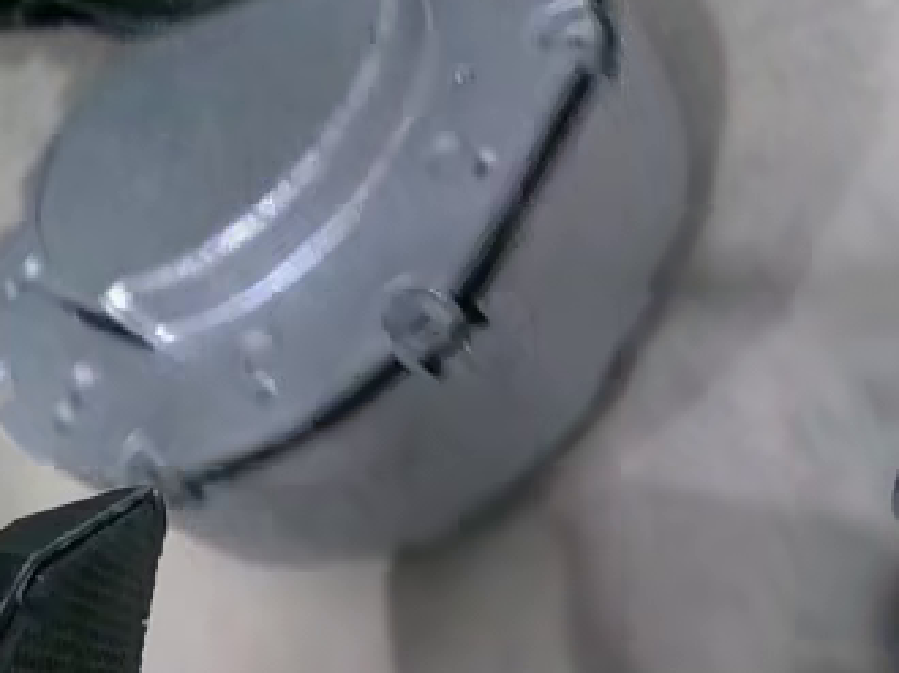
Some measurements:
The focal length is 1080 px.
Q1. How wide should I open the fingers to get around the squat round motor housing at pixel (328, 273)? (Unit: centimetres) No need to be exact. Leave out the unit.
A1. 7

